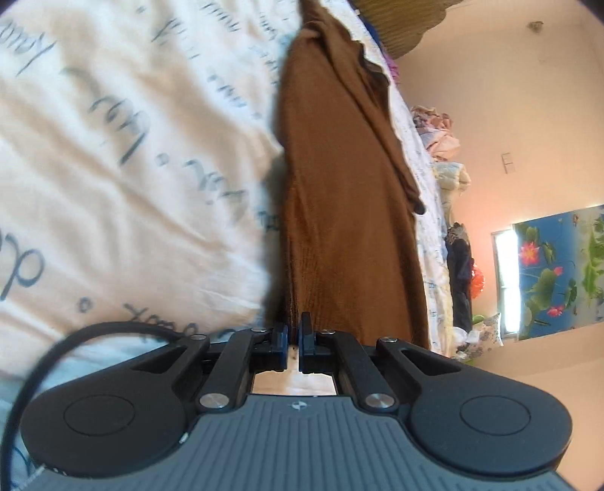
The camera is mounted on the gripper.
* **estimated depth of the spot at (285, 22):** 22.6 centimeters
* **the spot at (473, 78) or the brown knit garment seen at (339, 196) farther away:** The spot at (473, 78)
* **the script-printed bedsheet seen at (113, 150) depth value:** 8.1 centimeters
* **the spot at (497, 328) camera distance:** 215.3 centimeters
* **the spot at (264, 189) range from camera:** 14.9 centimeters
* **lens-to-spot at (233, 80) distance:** 14.3 centimeters
